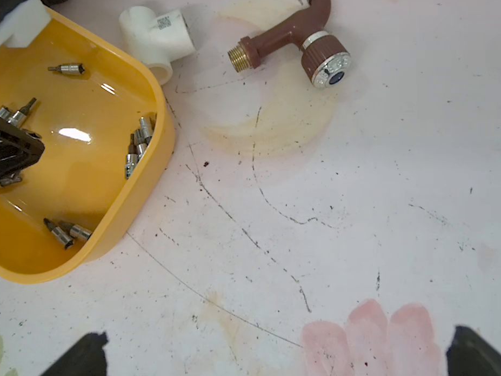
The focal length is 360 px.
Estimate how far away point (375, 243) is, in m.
0.29
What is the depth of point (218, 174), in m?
0.32
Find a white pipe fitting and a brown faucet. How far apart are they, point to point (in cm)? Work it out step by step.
White pipe fitting: at (157, 37), depth ≈ 31.1 cm
Brown faucet: at (326, 58), depth ≈ 29.6 cm
Gap across the image ≈ 14.4 cm
Depth gap = 31.1 − 29.6 = 1.5 cm
Total distance = √(gap across the image² + depth gap²) = √(14.4² + 1.5²) = 14.5 cm
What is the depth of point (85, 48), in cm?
30.8
